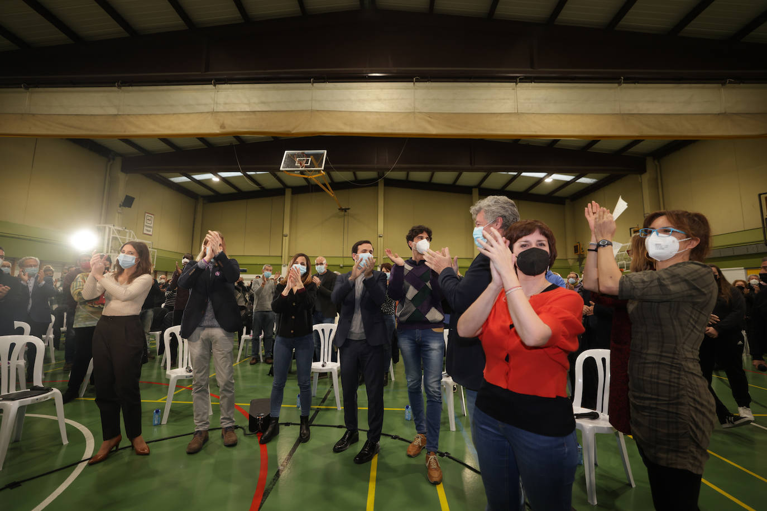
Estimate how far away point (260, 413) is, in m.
3.137
